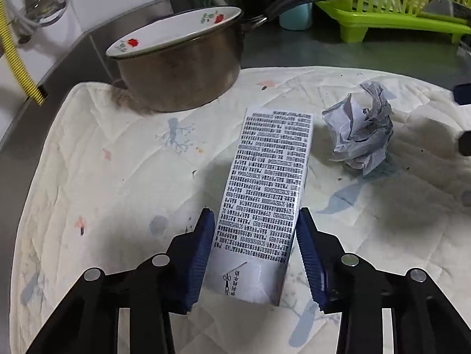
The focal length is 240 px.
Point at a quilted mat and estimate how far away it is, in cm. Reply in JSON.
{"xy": [99, 175], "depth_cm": 24.2}
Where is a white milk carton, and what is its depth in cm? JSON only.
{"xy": [273, 167], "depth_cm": 12.3}
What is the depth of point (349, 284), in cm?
6.6
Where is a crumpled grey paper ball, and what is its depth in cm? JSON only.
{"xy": [360, 132], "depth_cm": 18.3}
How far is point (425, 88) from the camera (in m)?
0.258
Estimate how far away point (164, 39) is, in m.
0.316
